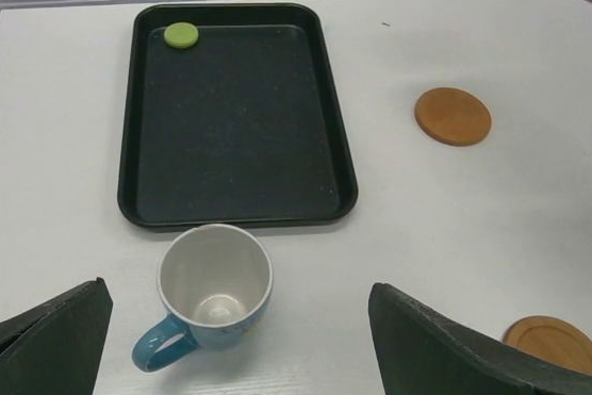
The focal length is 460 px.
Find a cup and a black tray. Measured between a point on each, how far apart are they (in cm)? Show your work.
Cup: at (216, 272), depth ≈ 39.0 cm
Black tray: at (234, 151), depth ≈ 51.3 cm
Difference across the image ≈ 12.5 cm
Depth difference = 51.3 − 39.0 = 12.3 cm
Distance = √(difference across the image² + depth difference²) = √(12.5² + 12.3²) = 17.5 cm
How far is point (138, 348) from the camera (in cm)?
32.3
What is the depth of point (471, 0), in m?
0.666
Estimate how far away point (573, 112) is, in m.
0.562
